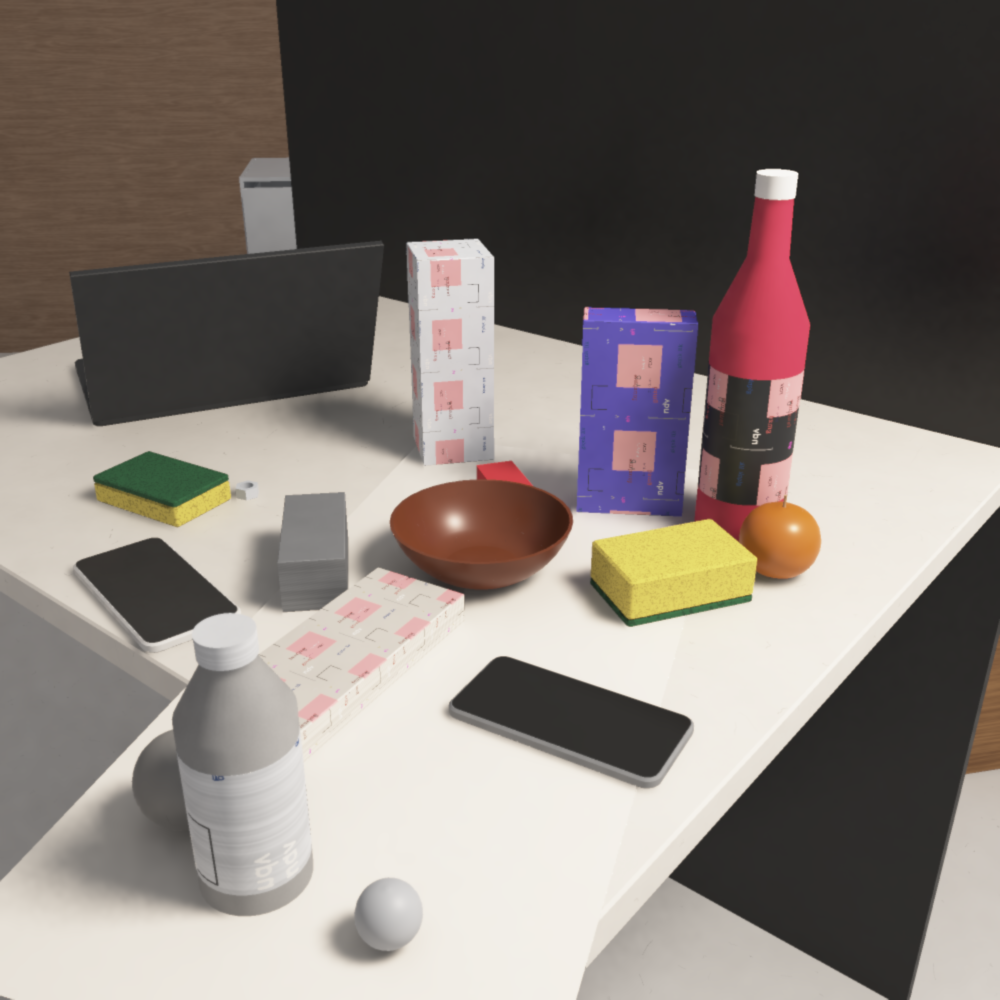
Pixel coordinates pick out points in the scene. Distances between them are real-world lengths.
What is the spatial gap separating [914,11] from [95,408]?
89.8cm

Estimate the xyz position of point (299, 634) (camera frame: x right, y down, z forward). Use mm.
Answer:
(-139, 93, 748)

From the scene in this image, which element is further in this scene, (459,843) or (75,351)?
(75,351)

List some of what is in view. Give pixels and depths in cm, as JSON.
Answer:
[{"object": "nut", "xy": [247, 490], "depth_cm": 98.7}, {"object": "box", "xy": [452, 349], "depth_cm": 101.1}]

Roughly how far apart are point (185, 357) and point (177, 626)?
426 millimetres

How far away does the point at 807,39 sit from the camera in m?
1.08

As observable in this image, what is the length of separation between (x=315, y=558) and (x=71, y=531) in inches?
10.65

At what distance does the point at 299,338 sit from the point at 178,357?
0.422ft

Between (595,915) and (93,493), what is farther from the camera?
(93,493)

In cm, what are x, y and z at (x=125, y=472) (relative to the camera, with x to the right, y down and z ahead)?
(-34.2, -2.5, 98.4)

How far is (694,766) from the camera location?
661 mm

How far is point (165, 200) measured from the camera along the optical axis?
12.099ft

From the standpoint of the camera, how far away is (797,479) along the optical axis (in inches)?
40.60

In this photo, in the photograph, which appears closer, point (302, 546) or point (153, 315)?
point (302, 546)

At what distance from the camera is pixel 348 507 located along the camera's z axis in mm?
978

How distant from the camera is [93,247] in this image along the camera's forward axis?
373.3 cm

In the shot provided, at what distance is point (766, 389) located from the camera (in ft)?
2.77

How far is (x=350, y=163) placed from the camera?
1.55m
